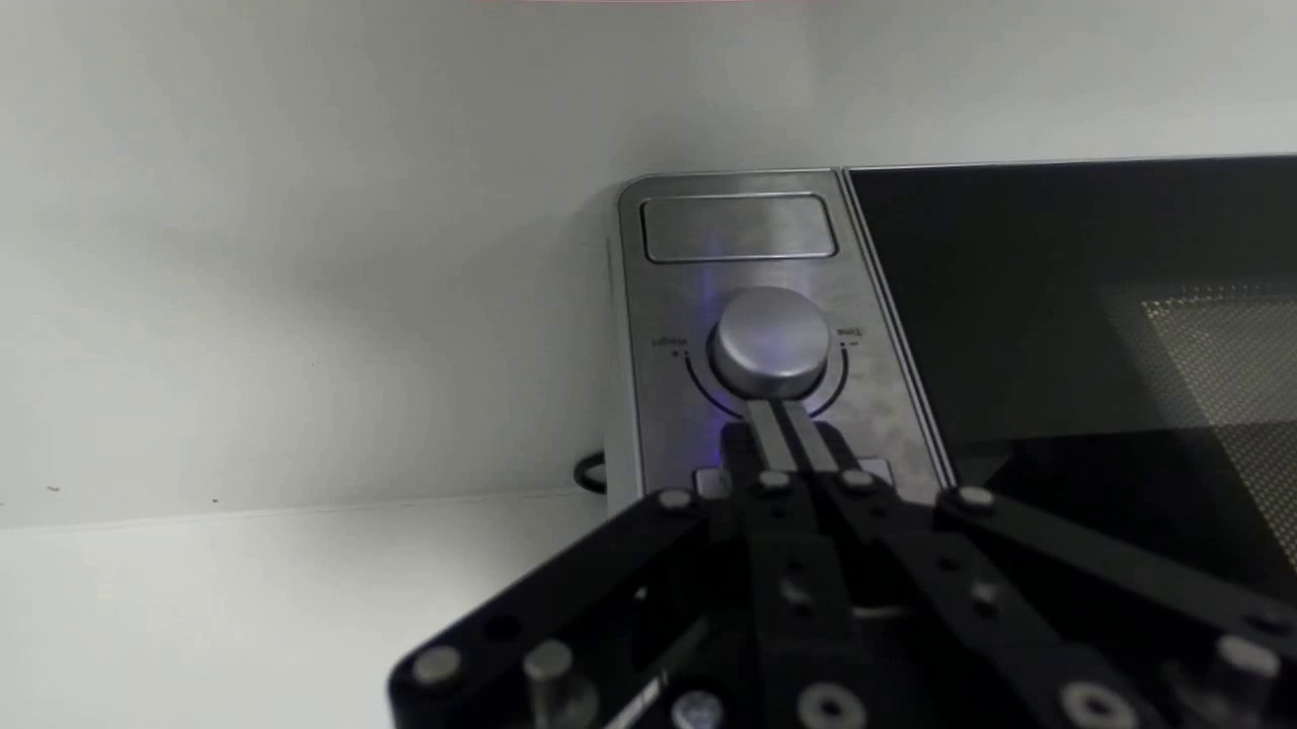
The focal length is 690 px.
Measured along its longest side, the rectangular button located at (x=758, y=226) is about 59 mm.
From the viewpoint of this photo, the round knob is 184 mm away.
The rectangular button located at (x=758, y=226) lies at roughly 220 mm from the camera.
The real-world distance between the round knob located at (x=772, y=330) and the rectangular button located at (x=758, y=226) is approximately 50 mm.
